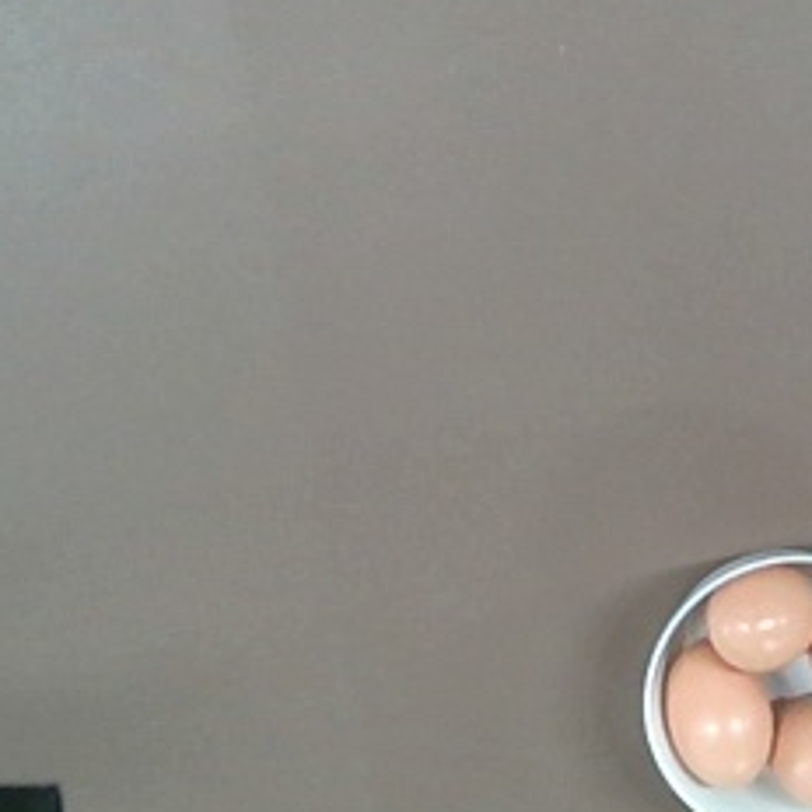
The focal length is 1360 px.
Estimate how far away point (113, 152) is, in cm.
53.5
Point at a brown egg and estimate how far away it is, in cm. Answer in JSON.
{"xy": [761, 621], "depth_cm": 51.0}
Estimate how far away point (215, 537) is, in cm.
55.8
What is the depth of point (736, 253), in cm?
53.9
